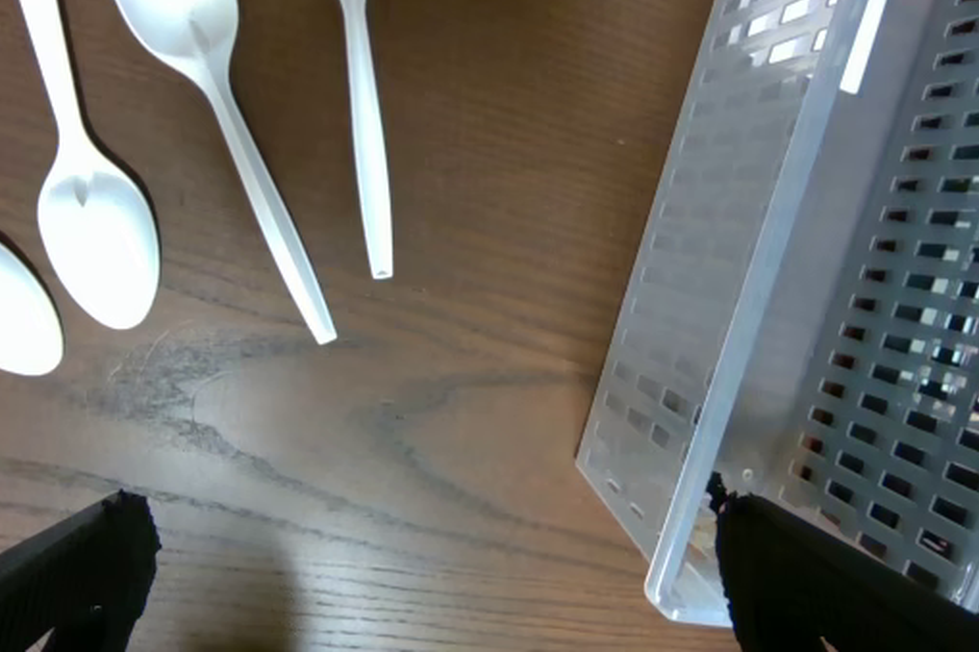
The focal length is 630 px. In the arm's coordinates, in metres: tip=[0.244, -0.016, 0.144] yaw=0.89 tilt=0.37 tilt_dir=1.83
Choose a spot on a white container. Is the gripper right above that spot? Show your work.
White container: pixel (824, 362)
Spot straight below the gripper: (337, 329)
Gap right in the picture ≈ 0.224 m
Gap up in the picture ≈ -0.022 m
Picture right, in the arm's axes = (cos(yaw), sin(yaw)) = (cos(0.89), sin(0.89)) = (0.629, 0.777)
Picture up, in the arm's axes = (-sin(yaw), cos(yaw)) = (-0.777, 0.629)
Move = gap right * picture right + gap up * picture up = 0.224 * (0.629, 0.777) + (-0.022) * (-0.777, 0.629) = (0.158, 0.160) m
Target = tip + move = (0.244, -0.016) + (0.158, 0.160) = (0.402, 0.144) m
Distance to move = sqrt(0.158^2 + 0.160^2) = 0.225 m
Lined up (within 0.02 m)? 0.225 >= 0.02, so no
